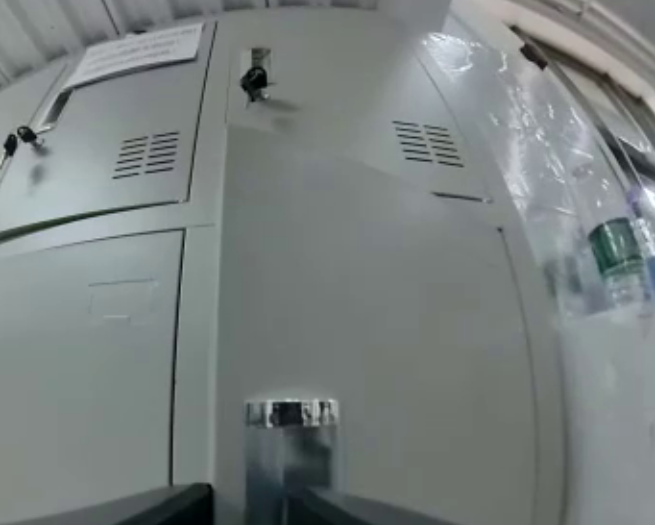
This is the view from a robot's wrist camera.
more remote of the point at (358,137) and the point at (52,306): point at (358,137)
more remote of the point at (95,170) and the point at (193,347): point at (95,170)
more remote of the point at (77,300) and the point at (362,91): point at (362,91)
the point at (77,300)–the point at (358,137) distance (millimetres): 307
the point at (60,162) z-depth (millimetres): 256
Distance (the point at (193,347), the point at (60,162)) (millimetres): 293
